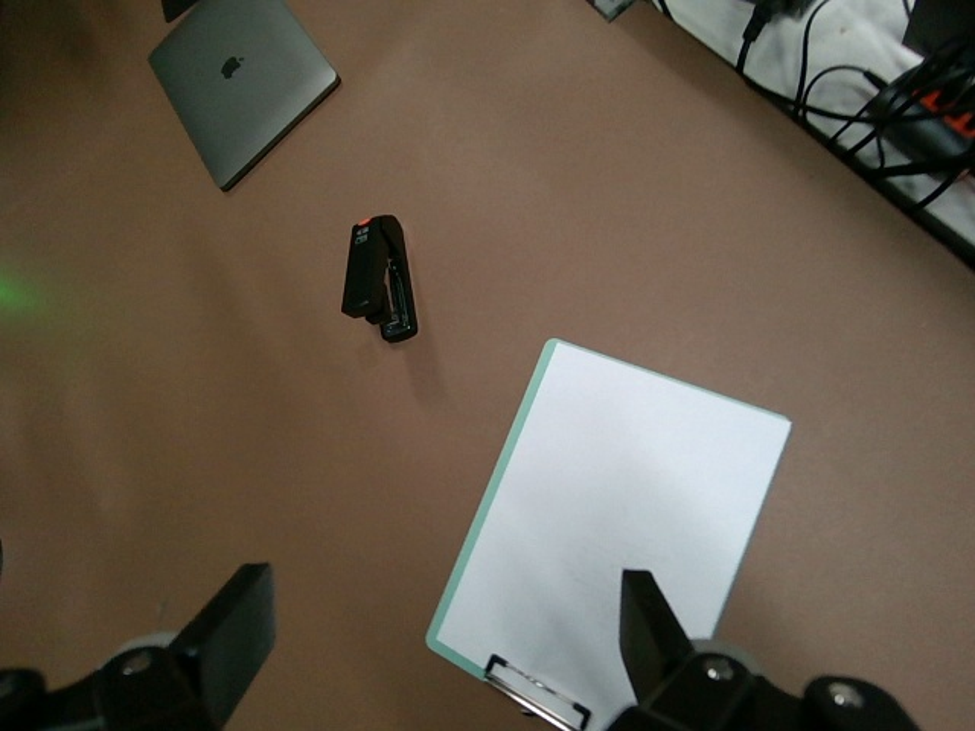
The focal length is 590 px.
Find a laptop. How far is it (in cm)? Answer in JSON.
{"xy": [241, 72], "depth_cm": 78.4}
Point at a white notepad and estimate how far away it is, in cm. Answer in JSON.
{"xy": [631, 468], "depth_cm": 51.0}
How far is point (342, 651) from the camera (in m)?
0.571
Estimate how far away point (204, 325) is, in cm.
72.7
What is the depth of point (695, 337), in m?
0.517
